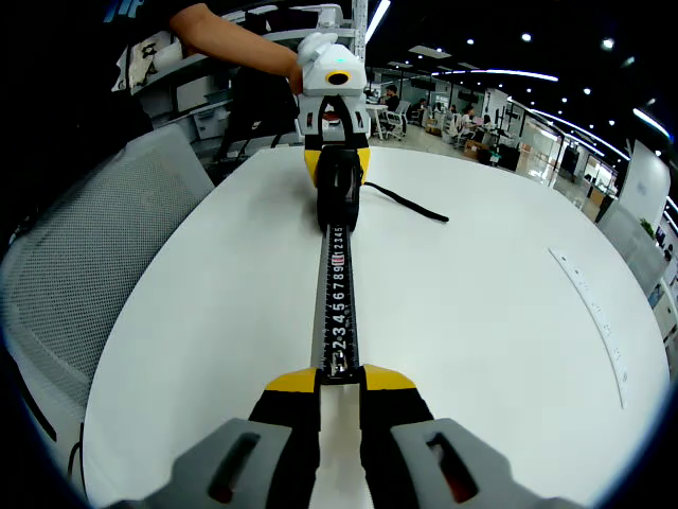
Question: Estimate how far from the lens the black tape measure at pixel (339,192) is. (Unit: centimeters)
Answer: That's 21.5 centimeters.

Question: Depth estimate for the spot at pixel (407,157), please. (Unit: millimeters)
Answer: Somewhere near 505 millimeters.

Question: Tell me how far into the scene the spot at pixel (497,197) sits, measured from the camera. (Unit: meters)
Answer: It's roughly 0.374 meters from the lens.

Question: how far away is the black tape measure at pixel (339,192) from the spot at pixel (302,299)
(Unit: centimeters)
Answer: Straight line: 11.0 centimeters.

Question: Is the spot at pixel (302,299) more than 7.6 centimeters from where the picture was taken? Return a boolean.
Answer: true

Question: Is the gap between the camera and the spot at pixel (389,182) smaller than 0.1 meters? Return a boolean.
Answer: false

